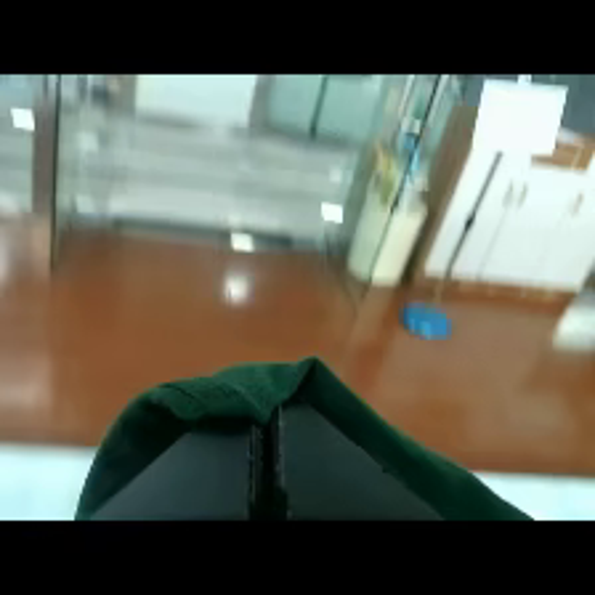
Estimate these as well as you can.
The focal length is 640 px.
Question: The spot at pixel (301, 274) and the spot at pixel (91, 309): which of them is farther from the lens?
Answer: The spot at pixel (301, 274)

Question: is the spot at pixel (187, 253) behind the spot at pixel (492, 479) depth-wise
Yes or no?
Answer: Yes

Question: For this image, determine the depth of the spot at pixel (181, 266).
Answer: Roughly 1.40 metres

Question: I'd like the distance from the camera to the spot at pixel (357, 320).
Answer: Roughly 1.35 metres

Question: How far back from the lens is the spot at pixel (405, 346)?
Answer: Roughly 1.29 metres

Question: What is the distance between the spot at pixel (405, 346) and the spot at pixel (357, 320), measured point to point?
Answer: Roughly 0.12 metres

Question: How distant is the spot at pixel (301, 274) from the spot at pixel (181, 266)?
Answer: Roughly 0.28 metres

